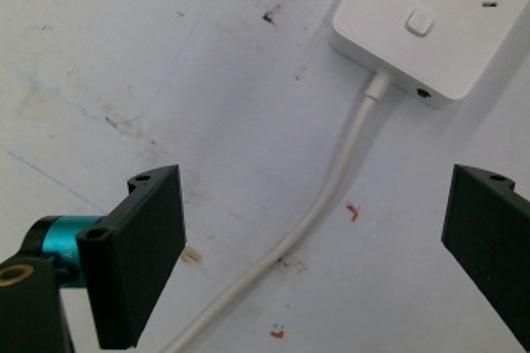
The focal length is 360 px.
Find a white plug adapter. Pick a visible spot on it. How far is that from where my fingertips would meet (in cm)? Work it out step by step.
Where the fingertips would meet: pixel (313, 208), depth ~ 11.4 cm
White plug adapter: pixel (418, 29), depth ~ 19.5 cm
Forward = object depth - fingertip depth = 19.5 - 11.4 = 8.1 cm
Right of the fingertips ~ 6.4 cm
Down from the fingertips ~ -9.1 cm
Straight-line distance = sqrt(forward**2 + right**2 + down**2) = sqrt(8.1**2 + 6.4**2 + (-9.1)**2) = 13.8 cm
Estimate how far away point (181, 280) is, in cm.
24.9
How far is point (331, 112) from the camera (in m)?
0.233
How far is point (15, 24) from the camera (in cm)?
24.8
